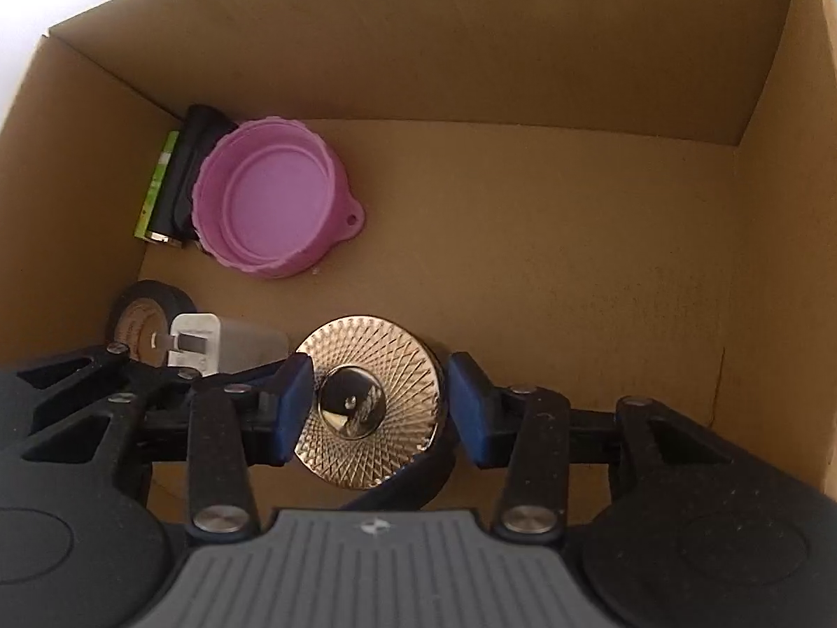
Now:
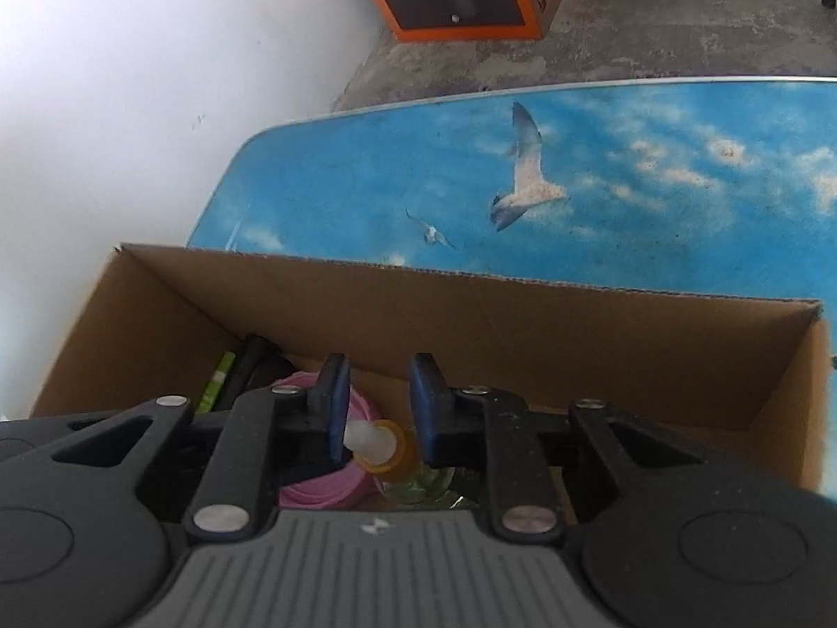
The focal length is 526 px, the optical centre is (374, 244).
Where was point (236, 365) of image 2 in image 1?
[179, 144]
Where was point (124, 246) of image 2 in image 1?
[52, 30]
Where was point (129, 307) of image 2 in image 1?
[61, 94]
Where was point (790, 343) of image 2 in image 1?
out of view
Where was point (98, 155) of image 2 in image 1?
[28, 15]
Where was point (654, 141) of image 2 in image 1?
out of view
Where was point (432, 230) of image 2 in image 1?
out of view
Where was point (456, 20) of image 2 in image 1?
out of view
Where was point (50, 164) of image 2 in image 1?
out of view
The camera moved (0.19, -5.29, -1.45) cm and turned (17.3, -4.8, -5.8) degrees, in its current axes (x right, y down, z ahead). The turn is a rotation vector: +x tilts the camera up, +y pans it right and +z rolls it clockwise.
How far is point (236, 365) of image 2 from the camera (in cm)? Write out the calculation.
In image 1: (179, 144)
Lens distortion: too large to triangulate
Depth: about 29.9 cm
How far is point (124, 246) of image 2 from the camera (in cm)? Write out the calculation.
In image 1: (52, 30)
Lens distortion: too large to triangulate
Depth: about 26.3 cm
